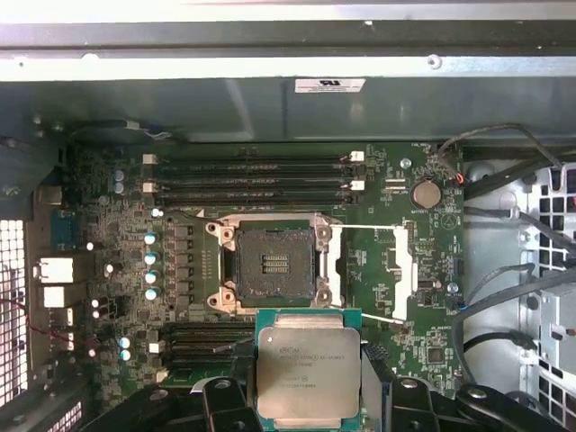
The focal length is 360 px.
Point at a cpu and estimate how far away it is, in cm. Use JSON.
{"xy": [308, 371], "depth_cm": 14.4}
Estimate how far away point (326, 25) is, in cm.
11.9
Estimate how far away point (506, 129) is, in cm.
24.5
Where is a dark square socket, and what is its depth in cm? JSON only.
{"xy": [272, 263], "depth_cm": 27.0}
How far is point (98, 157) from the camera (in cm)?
27.1
